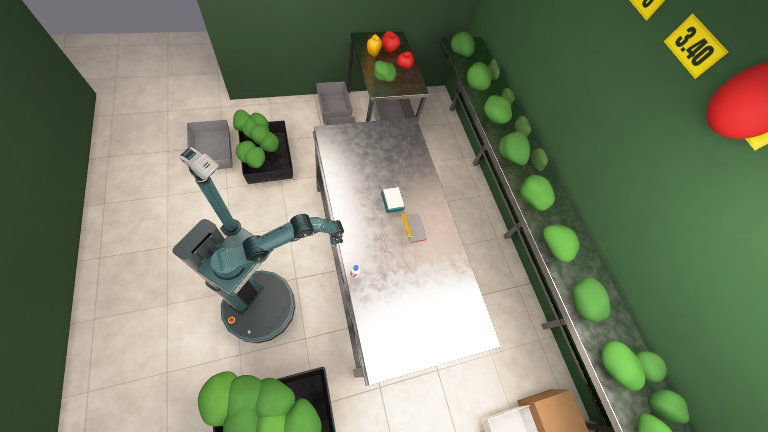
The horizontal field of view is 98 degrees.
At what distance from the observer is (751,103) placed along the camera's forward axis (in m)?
1.438

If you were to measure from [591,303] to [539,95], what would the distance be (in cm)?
167.3

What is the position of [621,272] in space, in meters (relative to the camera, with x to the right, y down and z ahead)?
(1.625, 0.387, 2.292)

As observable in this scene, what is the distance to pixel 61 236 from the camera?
255.4 cm

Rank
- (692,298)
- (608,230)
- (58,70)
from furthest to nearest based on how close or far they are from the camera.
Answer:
1. (58,70)
2. (608,230)
3. (692,298)

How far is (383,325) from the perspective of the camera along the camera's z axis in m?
2.024

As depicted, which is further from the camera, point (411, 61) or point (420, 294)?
point (411, 61)

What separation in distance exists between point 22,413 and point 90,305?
2.508 feet

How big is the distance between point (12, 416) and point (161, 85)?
119.16 inches

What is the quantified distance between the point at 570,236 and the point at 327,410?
2.122 meters

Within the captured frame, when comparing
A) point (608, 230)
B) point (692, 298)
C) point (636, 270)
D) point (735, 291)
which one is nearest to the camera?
point (735, 291)

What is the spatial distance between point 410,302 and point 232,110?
2838 millimetres

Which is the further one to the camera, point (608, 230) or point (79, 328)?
point (79, 328)

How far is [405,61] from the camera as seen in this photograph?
119.81 inches

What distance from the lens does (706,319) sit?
1.841m

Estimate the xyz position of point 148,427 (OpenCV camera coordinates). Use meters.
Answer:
(-1.620, 1.455, 2.304)

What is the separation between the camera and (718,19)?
1591 mm

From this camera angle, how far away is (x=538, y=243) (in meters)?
2.382

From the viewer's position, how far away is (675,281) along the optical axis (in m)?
1.965

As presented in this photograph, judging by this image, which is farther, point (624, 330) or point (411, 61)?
point (411, 61)

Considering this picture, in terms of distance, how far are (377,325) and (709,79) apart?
7.071 feet

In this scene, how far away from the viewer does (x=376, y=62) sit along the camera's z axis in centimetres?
294.3

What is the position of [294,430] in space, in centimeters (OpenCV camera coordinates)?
(-52.1, 125.0, 195.2)
